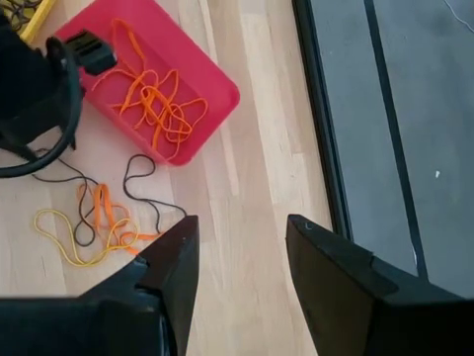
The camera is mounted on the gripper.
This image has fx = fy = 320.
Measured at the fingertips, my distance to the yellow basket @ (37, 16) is 12.9 inches.
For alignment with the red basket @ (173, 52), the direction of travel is left.
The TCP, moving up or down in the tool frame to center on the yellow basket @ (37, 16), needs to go 3.8 inches up.
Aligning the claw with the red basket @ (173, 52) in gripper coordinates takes 2.3 inches left and 2.5 inches up.
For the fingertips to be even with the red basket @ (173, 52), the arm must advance 14.1 inches.
